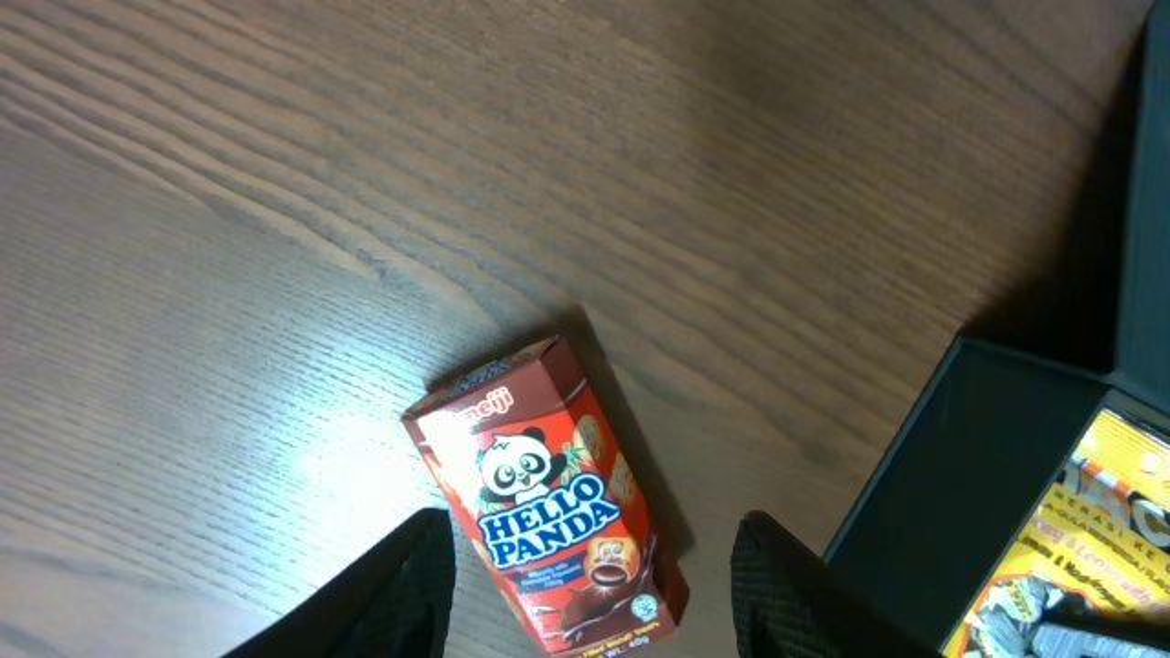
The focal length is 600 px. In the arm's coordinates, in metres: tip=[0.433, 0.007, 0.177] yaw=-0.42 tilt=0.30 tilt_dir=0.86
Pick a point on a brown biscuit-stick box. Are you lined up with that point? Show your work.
Brown biscuit-stick box: at (509, 430)
Spot straight below the gripper: (553, 350)
Gap right in the image ≈ -0.018 m
Gap up in the image ≈ -0.031 m
Image right, in the arm's axes = (cos(yaw), sin(yaw)) = (cos(-0.42), sin(-0.42)) = (0.913, -0.408)
Image up, in the arm's axes = (-sin(yaw), cos(yaw)) = (0.408, 0.913)
Move = gap right · image right + gap up · image up = -0.018 · (0.913, -0.408) + (-0.031) · (0.408, 0.913) = (-0.029, -0.021) m
Goal = tip + move = (0.433, 0.007) + (-0.029, -0.021) = (0.404, -0.014) m
Length of the move = √((-0.029)² + (-0.021)²) = 0.036 m
Lined up (within 0.02 m)? 0.036 ≥ 0.02, so no
